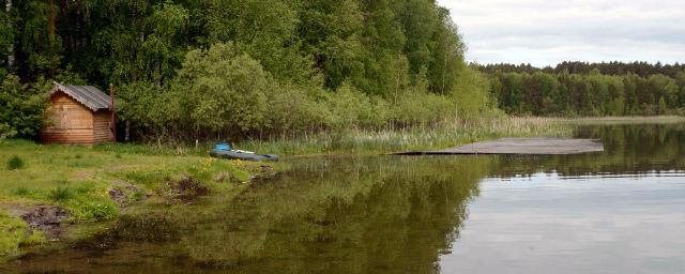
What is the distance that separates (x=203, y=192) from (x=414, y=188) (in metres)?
8.15

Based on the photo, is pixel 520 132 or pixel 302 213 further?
pixel 520 132

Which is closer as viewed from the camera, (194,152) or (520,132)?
(194,152)

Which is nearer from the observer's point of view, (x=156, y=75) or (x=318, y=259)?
(x=318, y=259)

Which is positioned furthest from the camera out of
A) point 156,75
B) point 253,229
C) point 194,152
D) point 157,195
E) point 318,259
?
point 156,75

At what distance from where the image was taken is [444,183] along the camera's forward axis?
28156 mm

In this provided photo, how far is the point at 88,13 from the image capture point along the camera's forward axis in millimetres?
46531

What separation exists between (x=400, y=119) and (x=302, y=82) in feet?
45.9

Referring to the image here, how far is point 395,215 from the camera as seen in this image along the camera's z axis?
65.4 ft

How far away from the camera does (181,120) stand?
43062mm

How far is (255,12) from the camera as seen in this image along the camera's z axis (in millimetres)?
50594

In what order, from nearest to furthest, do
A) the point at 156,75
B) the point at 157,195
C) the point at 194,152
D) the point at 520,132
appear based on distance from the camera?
the point at 157,195 → the point at 194,152 → the point at 156,75 → the point at 520,132

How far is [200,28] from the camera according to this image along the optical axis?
169ft

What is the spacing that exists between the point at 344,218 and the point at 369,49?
5259 cm

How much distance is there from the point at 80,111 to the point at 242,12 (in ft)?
48.4

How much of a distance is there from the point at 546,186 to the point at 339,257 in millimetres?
14715

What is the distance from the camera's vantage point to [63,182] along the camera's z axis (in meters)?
21.8

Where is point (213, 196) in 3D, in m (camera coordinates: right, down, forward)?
(-4.75, 2.19, 24.83)

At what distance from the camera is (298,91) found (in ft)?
162

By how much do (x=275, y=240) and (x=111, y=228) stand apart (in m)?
4.90

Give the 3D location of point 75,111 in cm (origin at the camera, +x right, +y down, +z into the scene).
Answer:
(-1623, -153, 4100)

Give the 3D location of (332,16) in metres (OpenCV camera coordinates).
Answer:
(-0.93, -11.00, 61.62)

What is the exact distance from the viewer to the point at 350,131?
169 ft
